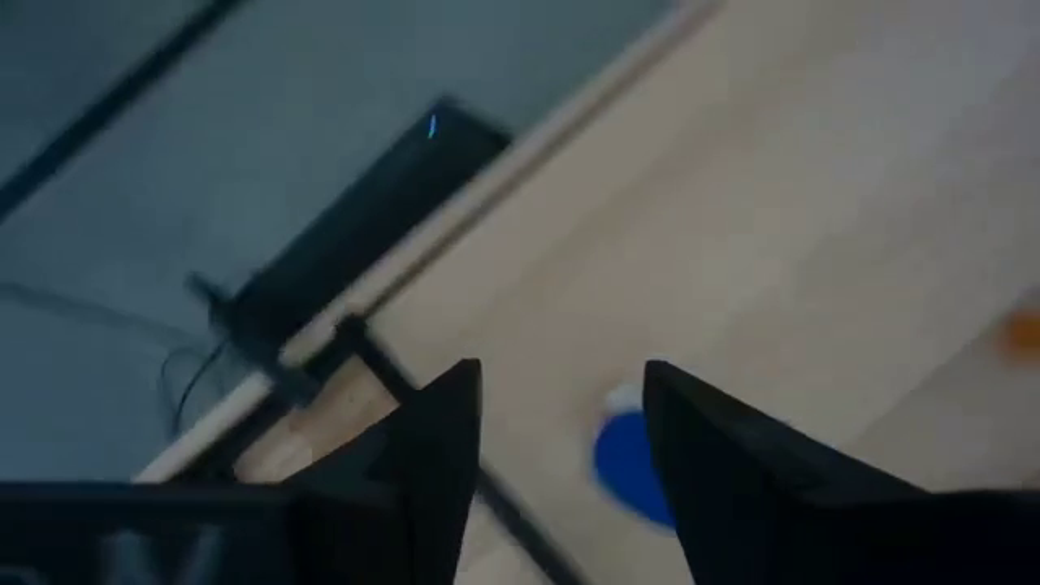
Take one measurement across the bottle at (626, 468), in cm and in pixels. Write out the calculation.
Real span ~ 5.6 cm
Edge pixels: (609, 394), (638, 516)
Span in the image = sqrt((638 - 609)**2 + (516 - 394)**2) = 125 px
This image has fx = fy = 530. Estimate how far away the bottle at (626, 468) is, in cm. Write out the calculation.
Depth = focal length * real span / span in the image = 530 * 5.6 / 125 = 23.7 cm
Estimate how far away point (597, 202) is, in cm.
25.4
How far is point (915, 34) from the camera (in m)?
0.250
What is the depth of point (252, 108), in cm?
126.4
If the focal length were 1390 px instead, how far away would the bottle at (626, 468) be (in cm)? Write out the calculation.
Depth = focal length * real span / span in the image = 1390 * 5.6 / 125 = 62.3 cm
